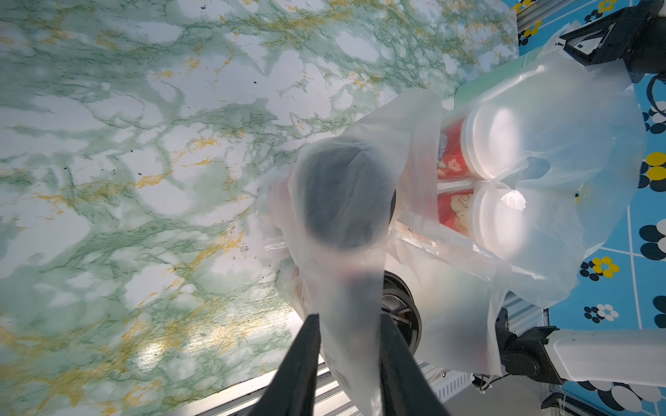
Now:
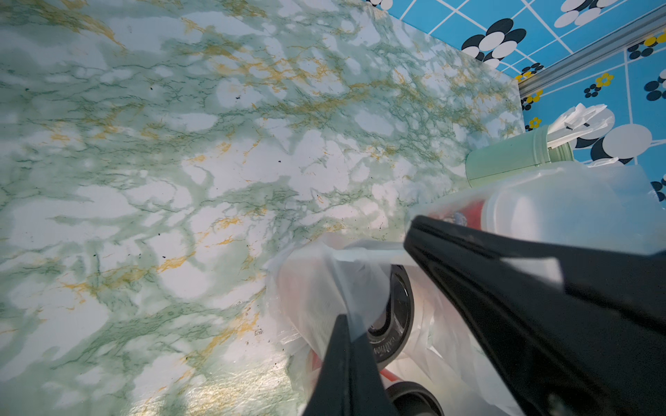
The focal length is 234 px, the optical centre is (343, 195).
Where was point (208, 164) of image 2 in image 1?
[177, 81]
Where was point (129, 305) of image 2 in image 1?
[110, 218]
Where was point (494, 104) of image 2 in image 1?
[489, 35]
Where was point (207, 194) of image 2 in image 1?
[179, 112]
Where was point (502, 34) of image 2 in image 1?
out of view
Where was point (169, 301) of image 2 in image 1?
[150, 216]
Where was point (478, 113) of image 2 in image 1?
[471, 44]
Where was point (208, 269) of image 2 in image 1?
[188, 188]
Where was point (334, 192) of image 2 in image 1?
[315, 119]
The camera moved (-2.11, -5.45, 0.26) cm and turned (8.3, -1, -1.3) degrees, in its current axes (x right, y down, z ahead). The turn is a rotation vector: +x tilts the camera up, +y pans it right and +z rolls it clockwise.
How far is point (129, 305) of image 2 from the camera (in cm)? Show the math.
Same point in image 1: (110, 218)
Lens distortion: small, but non-square pixels can throw off triangulation
Depth ≈ 24.3 cm
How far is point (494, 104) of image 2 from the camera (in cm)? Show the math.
Same point in image 1: (489, 35)
Lens distortion: small, but non-square pixels can throw off triangulation
Depth ≈ 64.7 cm
